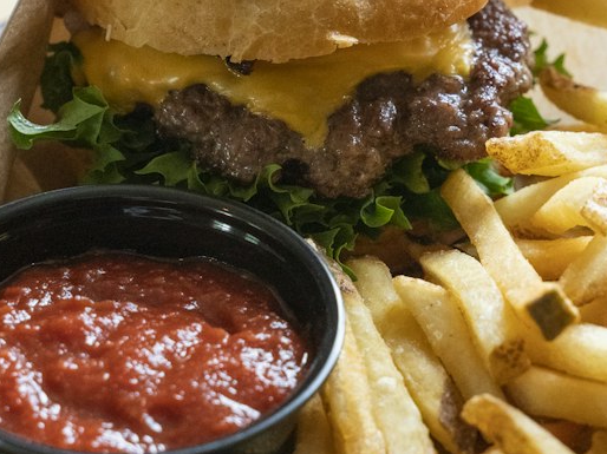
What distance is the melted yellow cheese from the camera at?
55 centimetres

